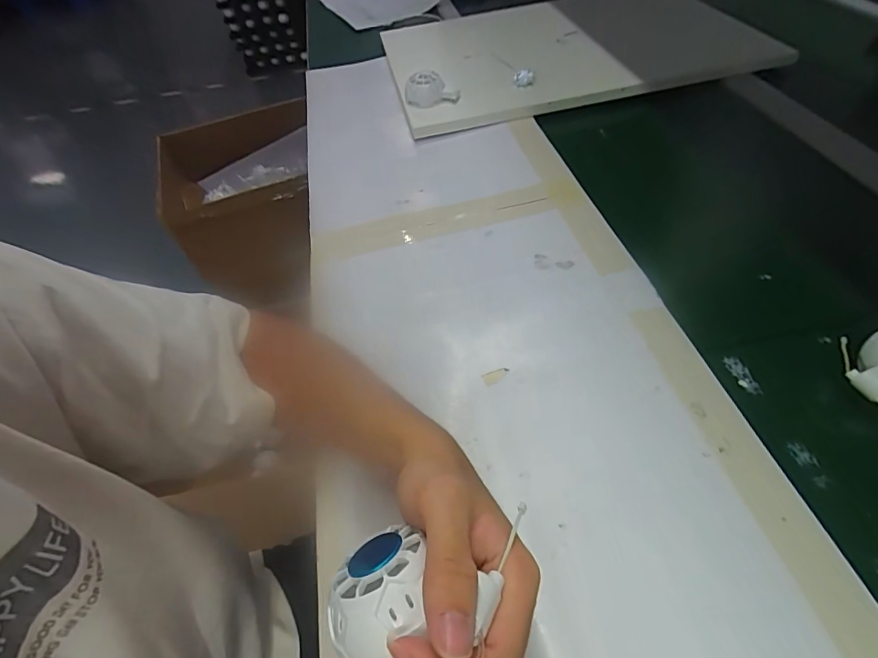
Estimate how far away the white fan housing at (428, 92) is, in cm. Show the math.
Opposite edges: (403, 91), (459, 91)
Physical span ~ 8.5 cm
Span in pixels = 459 - 403 = 56 px
Focal length ~ 420 px
Depth = focal length * physical span / span in pixels = 420 * 8.5 / 56 = 63.8 cm
